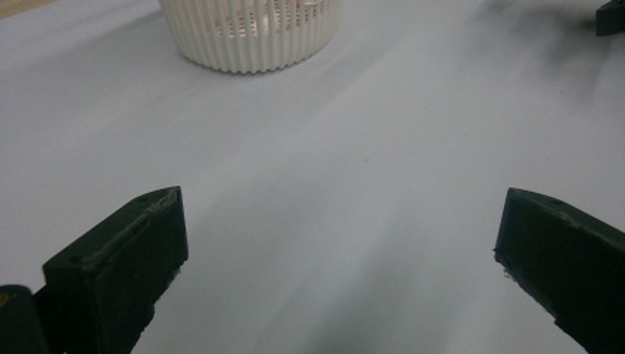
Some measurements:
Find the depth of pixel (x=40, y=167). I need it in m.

Roughly 0.183 metres from the viewpoint.

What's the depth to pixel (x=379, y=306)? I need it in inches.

About 5.7 inches.

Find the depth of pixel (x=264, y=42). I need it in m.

Maybe 0.217 metres.

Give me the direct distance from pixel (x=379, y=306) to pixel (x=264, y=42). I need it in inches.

Looks like 7.0 inches.

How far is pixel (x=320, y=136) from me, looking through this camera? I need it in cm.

Approximately 20.8 centimetres.

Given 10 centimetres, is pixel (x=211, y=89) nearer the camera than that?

No

